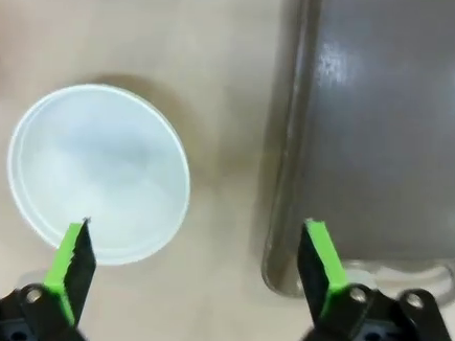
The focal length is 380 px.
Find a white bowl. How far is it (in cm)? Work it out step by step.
Pixel: (99, 172)
Opposite edges: (10, 138), (187, 206)
Span in the image = √((187 - 10)² + (206 - 138)²) = 190 px
Real span ≈ 12.2 cm
Distance = focal length · real span / span in the image = 380 · 12.2 / 190 = 24.4 cm
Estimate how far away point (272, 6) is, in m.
0.231
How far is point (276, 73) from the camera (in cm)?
24.1
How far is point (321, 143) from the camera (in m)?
0.247
